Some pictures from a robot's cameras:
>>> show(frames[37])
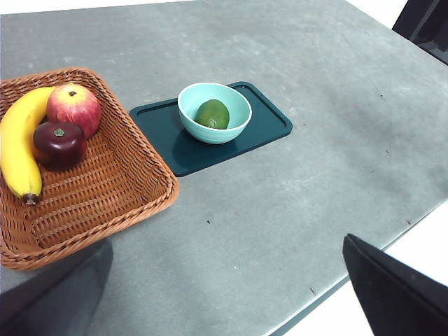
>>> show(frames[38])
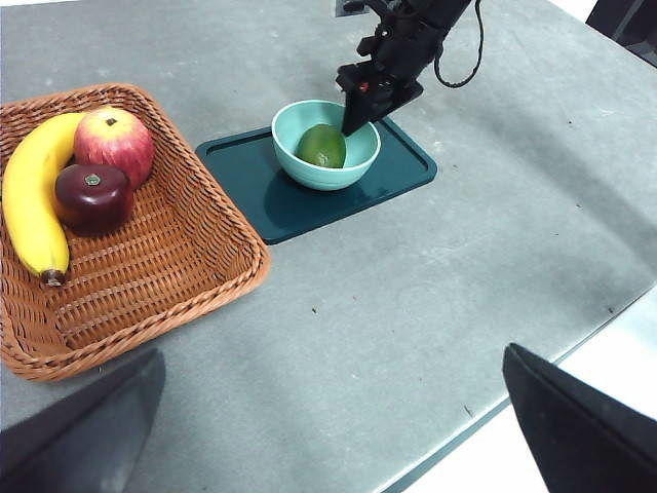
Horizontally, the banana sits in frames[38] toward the left.
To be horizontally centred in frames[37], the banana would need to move right.
